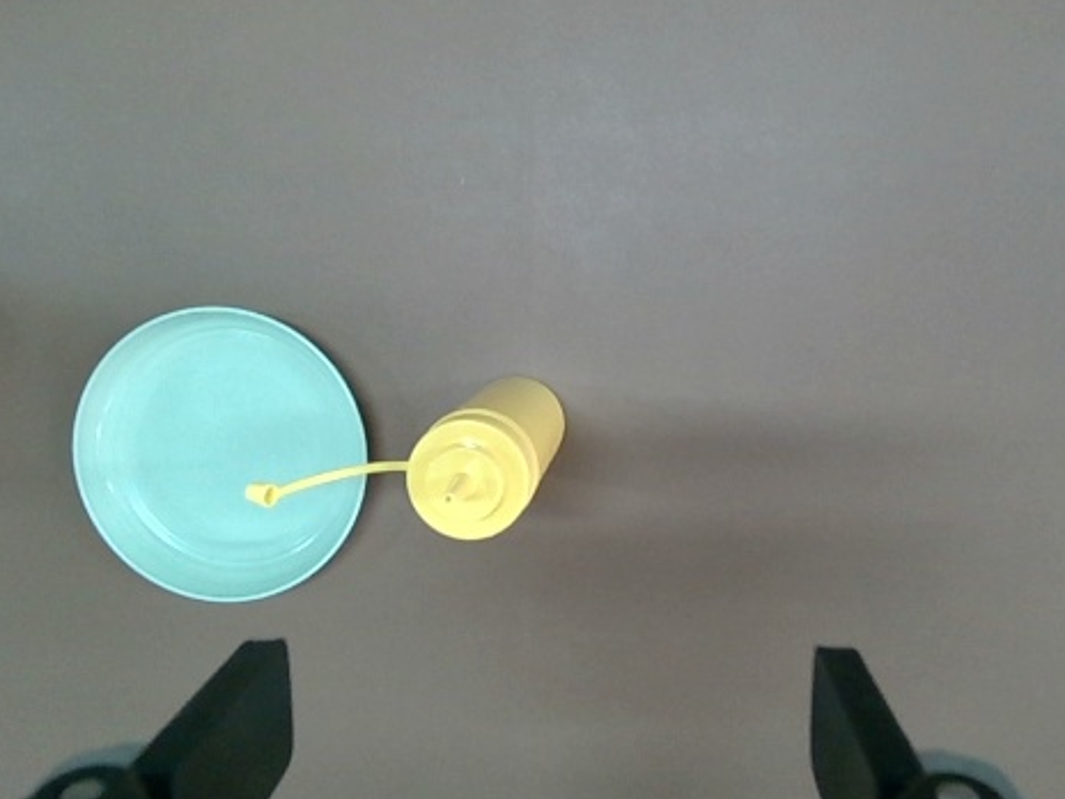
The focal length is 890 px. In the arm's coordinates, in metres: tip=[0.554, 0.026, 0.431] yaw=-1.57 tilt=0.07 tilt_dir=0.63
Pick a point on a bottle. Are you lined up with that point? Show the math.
Bottle: at (480, 462)
Where the gripper would land: (622, 395)
Offset right in the picture ≈ -0.065 m
Offset up in the picture ≈ -0.012 m
Picture right, in the arm's axes = (cos(yaw), sin(yaw)) = (cos(-1.57), sin(-1.57)) = (0.001, -1.000)
Picture up, in the arm's axes = (-sin(yaw), cos(yaw)) = (1.000, 0.001)
Move = offset right * picture right + offset up * picture up = -0.065 * (0.001, -1.000) + (-0.012) * (1.000, 0.001) = (-0.012, 0.065) m
Goal = tip + move = (0.554, 0.026) + (-0.012, 0.065) = (0.542, 0.091) m
Distance to move = sqrt((-0.012)^2 + 0.065^2) = 0.066 m
Lined up (within 0.02 m)? 0.066 >= 0.02, so no
